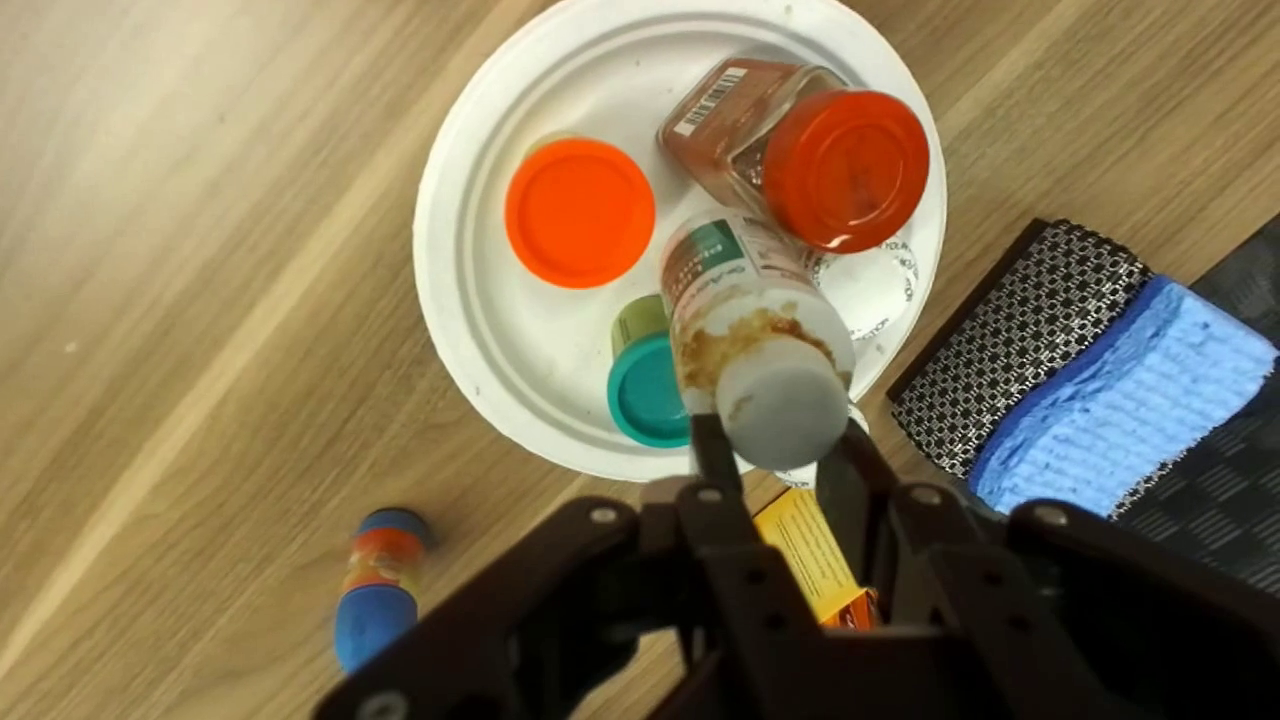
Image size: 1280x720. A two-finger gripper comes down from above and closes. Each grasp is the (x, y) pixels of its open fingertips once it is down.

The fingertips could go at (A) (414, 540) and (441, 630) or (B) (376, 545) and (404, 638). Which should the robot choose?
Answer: B

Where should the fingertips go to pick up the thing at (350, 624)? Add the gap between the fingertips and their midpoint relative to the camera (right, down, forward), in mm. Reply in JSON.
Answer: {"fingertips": [[299, 622], [461, 580]], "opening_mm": 72, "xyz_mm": [-115, 104, 321]}

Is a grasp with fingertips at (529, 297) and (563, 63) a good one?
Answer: Yes

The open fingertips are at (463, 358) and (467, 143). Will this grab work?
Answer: No

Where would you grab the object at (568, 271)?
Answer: [[572, 63], [573, 303]]

